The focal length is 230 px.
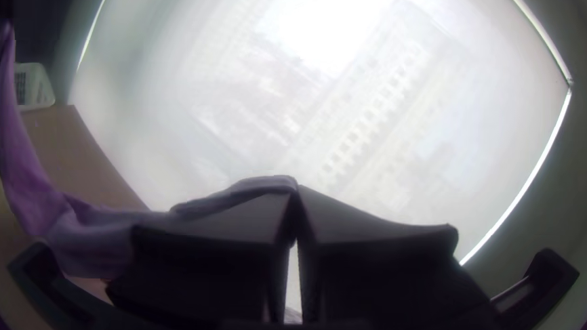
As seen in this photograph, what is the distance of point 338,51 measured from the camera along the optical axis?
0.515 m

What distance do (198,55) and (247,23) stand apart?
17.9 cm

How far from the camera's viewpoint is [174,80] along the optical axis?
2.066ft

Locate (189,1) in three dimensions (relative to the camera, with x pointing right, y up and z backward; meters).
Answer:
(-0.334, 0.499, -0.540)

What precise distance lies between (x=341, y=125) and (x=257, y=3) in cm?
40.2

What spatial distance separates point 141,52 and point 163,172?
1.441 ft

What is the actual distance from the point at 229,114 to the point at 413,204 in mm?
583

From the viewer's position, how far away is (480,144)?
502mm

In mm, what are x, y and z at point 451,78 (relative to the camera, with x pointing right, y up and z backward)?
(414, 207, -472)

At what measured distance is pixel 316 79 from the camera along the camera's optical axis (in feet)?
1.800

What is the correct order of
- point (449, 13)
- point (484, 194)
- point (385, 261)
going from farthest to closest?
point (484, 194)
point (449, 13)
point (385, 261)

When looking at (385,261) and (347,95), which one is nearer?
(385,261)

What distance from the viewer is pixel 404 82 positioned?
0.506m

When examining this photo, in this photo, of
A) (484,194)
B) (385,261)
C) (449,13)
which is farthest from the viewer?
(484,194)

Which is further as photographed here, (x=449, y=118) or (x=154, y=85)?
(x=154, y=85)

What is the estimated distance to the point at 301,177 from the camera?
64.1cm

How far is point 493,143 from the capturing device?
489 mm

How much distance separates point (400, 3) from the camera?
17.22 inches

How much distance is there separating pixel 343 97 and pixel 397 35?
0.706ft

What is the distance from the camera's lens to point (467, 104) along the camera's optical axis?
0.481 metres

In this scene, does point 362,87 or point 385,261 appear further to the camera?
point 362,87

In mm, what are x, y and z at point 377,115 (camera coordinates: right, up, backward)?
(212, 120, -547)

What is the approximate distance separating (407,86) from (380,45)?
123mm
